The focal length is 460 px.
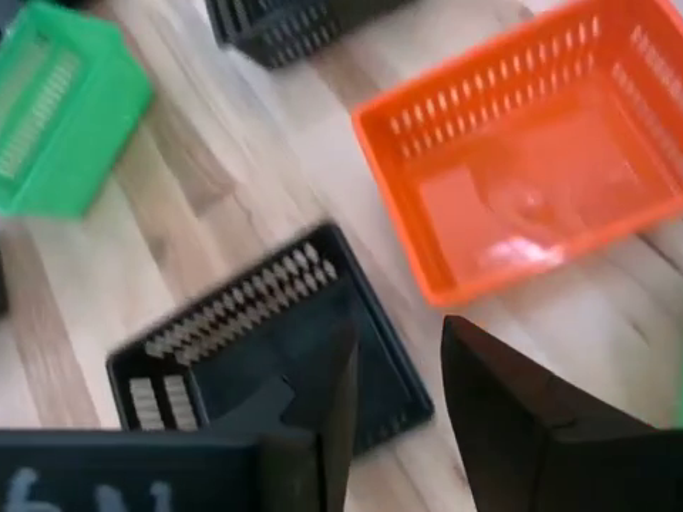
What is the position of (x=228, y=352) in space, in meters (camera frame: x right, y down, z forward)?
(-0.073, 0.062, 0.301)

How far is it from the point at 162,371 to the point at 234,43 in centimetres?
21.5

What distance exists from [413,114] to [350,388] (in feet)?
0.648

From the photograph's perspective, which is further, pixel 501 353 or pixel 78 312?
pixel 78 312

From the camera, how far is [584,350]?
0.232 metres

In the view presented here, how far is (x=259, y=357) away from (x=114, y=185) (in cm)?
19.7

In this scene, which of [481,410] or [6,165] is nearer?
[481,410]

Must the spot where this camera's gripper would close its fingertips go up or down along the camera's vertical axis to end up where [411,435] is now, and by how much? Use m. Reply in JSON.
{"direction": "down", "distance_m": 0.079}

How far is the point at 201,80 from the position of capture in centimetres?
37.4

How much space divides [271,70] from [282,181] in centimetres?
9.4

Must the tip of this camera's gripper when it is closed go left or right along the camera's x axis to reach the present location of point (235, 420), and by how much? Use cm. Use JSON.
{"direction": "left", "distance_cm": 2.8}

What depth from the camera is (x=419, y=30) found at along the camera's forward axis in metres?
0.316

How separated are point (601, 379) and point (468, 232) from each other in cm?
10.2

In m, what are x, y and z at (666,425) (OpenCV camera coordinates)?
(0.154, 0.081, 0.212)

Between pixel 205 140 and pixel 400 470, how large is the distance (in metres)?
0.268

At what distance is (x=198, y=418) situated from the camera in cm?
29.3

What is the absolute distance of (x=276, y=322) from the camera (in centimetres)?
29.5

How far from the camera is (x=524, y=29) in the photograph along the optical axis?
0.719ft

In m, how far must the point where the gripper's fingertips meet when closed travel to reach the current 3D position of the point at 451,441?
0.163

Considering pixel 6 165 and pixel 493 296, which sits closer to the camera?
pixel 493 296

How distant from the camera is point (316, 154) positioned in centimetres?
31.8

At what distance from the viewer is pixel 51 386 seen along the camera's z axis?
0.345 m

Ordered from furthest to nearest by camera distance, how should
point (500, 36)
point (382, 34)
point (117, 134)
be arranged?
1. point (117, 134)
2. point (382, 34)
3. point (500, 36)

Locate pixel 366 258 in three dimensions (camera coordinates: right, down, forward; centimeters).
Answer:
(1.6, 0.1, 28.6)

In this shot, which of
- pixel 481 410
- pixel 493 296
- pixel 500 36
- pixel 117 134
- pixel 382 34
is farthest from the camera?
pixel 117 134

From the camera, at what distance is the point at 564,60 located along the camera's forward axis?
0.243 m

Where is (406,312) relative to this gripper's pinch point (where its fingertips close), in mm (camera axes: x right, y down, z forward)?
(24, 14, 160)
